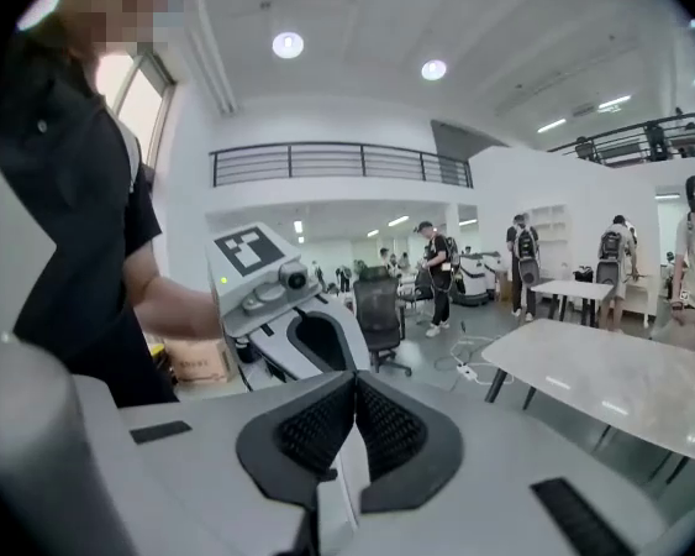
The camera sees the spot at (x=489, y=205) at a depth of 3.79 m.
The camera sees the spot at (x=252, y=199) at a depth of 3.25 m.
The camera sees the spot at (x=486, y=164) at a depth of 3.56 m.
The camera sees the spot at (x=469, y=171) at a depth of 4.22 m.
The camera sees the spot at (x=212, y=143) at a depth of 3.05 m.
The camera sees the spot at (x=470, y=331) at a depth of 2.36 m.
